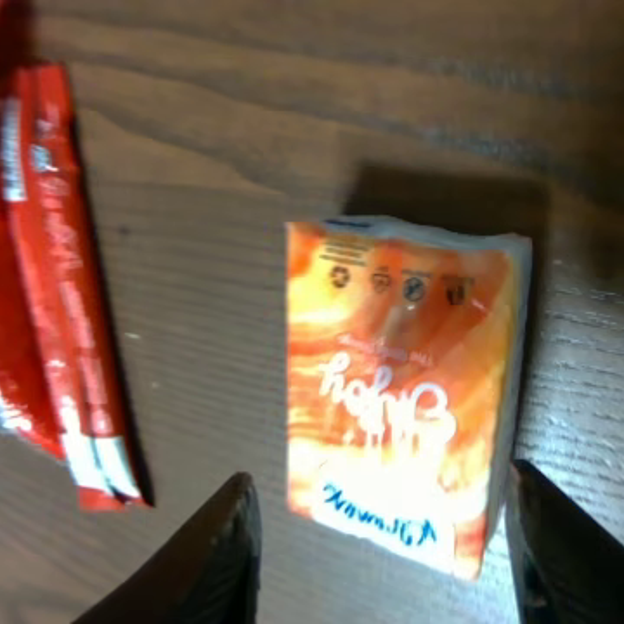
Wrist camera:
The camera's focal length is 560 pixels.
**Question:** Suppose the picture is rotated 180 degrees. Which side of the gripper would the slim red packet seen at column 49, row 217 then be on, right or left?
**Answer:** right

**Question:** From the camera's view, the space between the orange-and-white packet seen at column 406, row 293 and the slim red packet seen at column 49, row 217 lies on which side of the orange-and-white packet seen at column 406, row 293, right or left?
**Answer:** left

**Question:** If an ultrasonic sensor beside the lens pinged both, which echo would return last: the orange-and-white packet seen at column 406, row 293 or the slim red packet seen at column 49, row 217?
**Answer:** the slim red packet

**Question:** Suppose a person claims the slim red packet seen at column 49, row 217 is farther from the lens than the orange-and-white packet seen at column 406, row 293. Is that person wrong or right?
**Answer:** right

